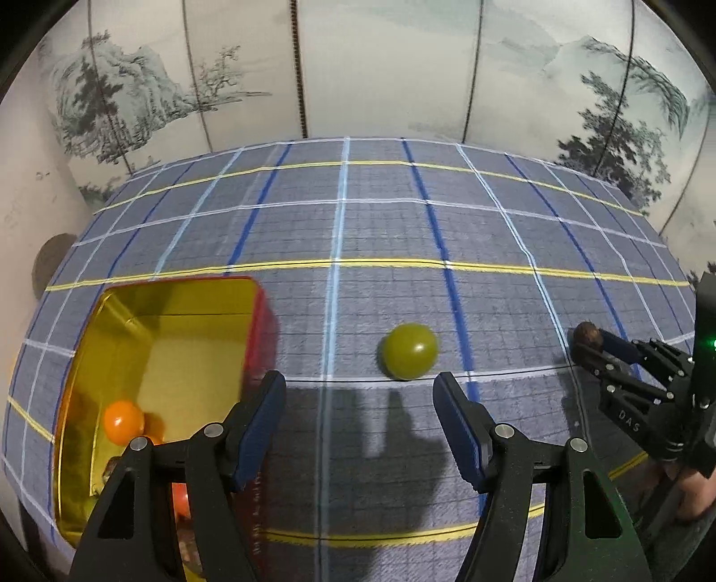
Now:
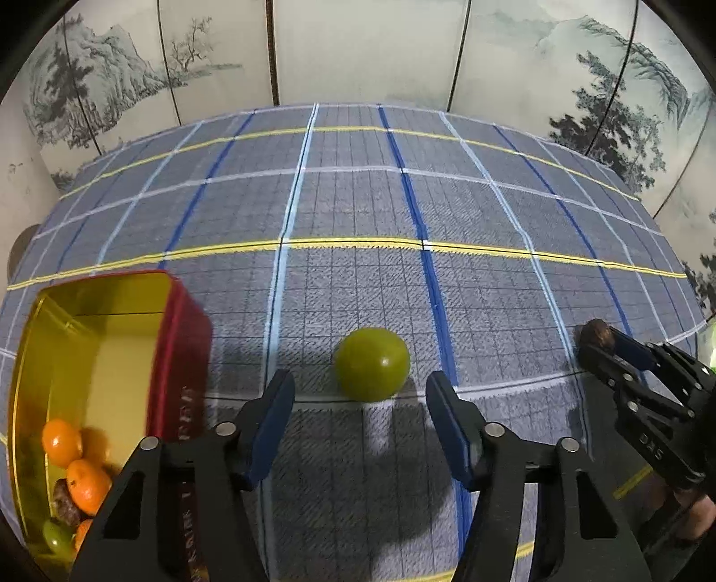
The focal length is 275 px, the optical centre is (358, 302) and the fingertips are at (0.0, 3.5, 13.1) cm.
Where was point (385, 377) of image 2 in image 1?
[421, 358]
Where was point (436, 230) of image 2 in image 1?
[455, 252]
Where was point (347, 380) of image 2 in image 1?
[391, 364]
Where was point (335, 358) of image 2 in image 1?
[382, 349]
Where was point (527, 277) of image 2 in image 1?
[530, 289]
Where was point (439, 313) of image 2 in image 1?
[459, 316]
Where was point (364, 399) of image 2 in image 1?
[404, 378]
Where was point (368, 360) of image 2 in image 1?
[409, 345]
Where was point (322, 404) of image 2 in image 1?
[372, 383]
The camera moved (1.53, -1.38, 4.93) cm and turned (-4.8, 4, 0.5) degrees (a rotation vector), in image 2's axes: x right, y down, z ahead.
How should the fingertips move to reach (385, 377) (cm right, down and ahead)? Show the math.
In image 1: (421, 358)
Lens distortion: small
With the camera's turn undone = (421, 358) rotated by (4.8, -4, -0.5) degrees = (401, 333)
Parallax in y = 333 - 377 = -44 px
Pixels from centre = 333 - 302 = 31 px
Depth = (focal length * move down - pixels from centre * move ahead) / parallax = (275 * (-1.38) - 31 * 4.93) / (-44) = (-379.5 - 152.83) / (-44) = -532.33 / (-44) = 12.1 cm
Right of the camera = (x - centre x) * depth / focal length = (385 - 358) * 12.1 / 275 = 1.2 cm
Down from the camera = (y - centre y) * depth / focal length = (377 - 302) * 12.1 / 275 = 3.3 cm
Offset = (right, down, depth) - fingertips = (1.2, 3.3, 12.1) - (0.0, 3.5, 13.1) = (1.2, -0.2, -1.0) cm
Would the fingertips close on that exact spot? yes
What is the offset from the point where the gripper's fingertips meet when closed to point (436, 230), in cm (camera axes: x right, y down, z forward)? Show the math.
In image 1: (455, 252)
Lens distortion: small
With the camera's turn undone = (455, 252) rotated by (4.8, -4, -0.5) degrees = (435, 228)
Parallax in y = 228 - 230 = -2 px, too small to triangulate
Depth ~ 20.9 cm
Right of the camera ~ 6.2 cm
Down from the camera ~ -5.8 cm
Offset = (right, down, depth) - fingertips = (6.2, -5.8, 20.9) - (0.0, 3.5, 13.1) = (6.2, -9.3, 7.8) cm
Would the fingertips close on that exact spot? no
